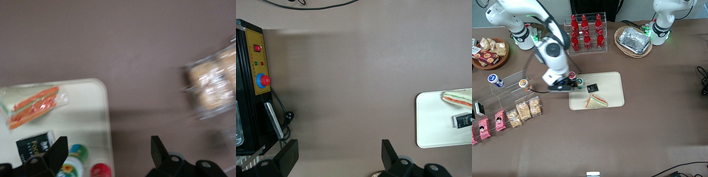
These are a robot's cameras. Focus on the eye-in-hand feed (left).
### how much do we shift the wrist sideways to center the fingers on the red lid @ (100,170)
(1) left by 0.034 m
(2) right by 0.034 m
1

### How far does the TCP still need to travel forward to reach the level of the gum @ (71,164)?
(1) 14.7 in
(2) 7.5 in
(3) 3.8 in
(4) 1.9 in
3

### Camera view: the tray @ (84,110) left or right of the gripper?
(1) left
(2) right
1

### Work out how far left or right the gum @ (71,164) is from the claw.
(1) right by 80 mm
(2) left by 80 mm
2

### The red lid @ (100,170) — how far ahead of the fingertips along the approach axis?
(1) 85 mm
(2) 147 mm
2

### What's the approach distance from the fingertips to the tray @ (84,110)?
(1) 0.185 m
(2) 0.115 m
1

